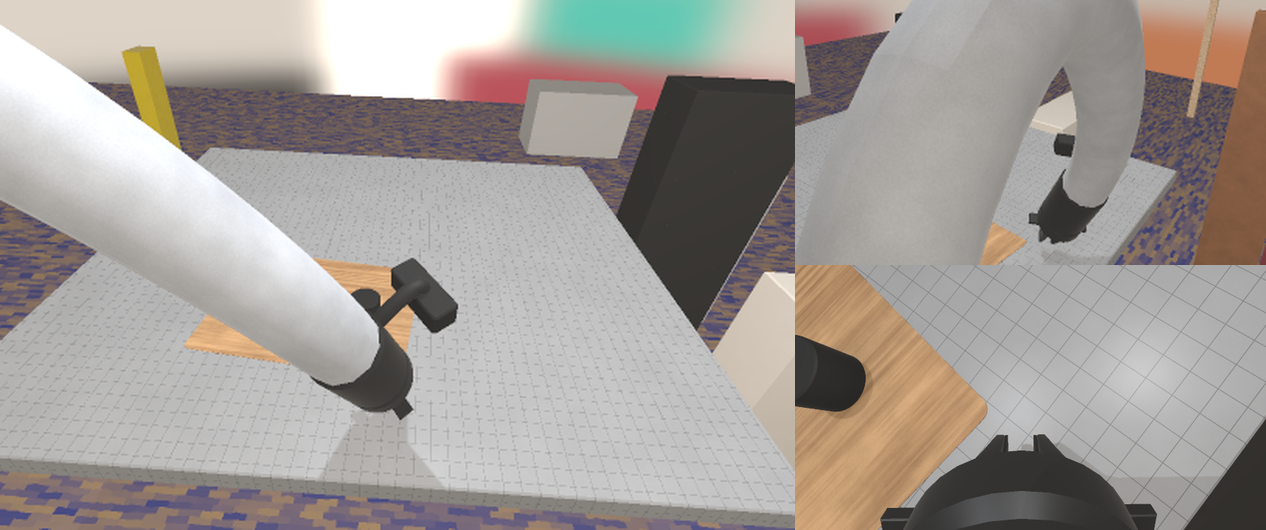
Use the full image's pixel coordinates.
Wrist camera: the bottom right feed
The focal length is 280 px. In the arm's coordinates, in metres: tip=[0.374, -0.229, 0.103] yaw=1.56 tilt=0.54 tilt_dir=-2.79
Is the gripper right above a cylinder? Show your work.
Cylinder: pixel (826, 377)
Where the gripper would land: (1029, 447)
Gap right in the picture ≈ -0.117 m
Gap up in the picture ≈ 0.043 m
Picture right, in the arm's axes = (cos(yaw), sin(yaw)) = (cos(1.56), sin(1.56)) = (0.011, 1.000)
Picture up, in the arm's axes = (-sin(yaw), cos(yaw)) = (-1.000, 0.011)
Move = gap right × picture right + gap up × picture up = -0.117 × (0.011, 1.000) + 0.043 × (-1.000, 0.011) = (-0.044, -0.117) m
New position = tip + move = (0.374, -0.229) + (-0.044, -0.117) = (0.330, -0.346) m
Distance to move = √((-0.044)² + (-0.117)²) = 0.125 m
Lined up (within 0.02 m)? 0.125 ≥ 0.02, so no
